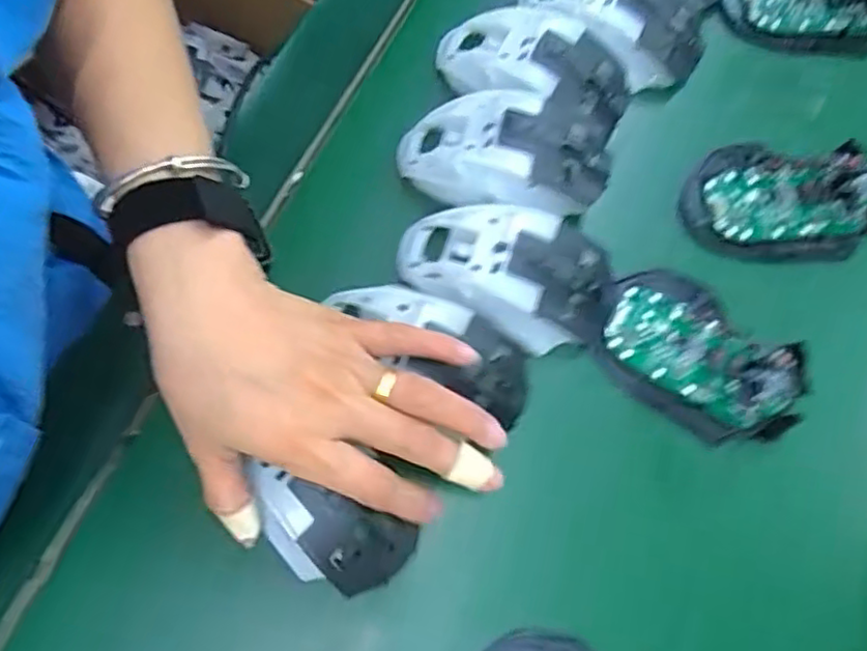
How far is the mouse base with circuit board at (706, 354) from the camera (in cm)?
35.8
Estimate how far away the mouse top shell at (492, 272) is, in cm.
35.8
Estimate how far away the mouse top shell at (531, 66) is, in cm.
40.0
